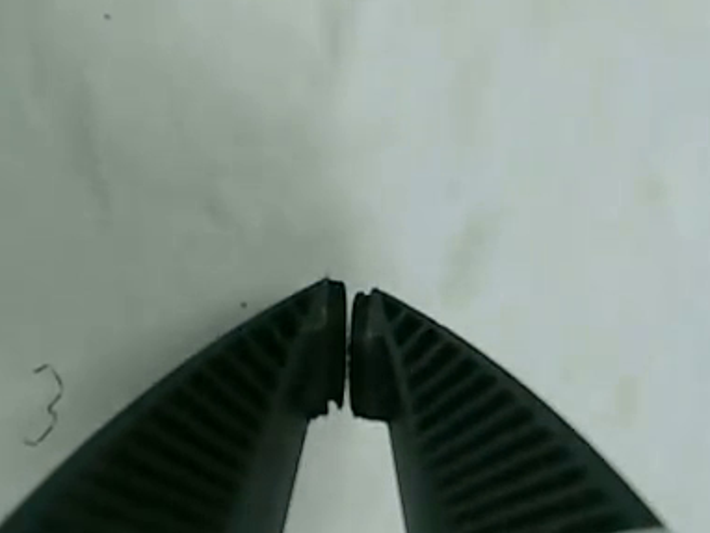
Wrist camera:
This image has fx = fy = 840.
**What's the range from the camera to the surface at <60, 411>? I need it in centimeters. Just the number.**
14.0

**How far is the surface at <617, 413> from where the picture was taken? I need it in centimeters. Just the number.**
14.2

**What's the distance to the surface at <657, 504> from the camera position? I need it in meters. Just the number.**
0.145

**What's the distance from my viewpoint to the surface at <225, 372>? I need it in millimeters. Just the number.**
112

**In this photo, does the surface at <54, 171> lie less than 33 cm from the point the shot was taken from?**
Yes.

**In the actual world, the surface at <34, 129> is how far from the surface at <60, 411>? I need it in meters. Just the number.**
0.045

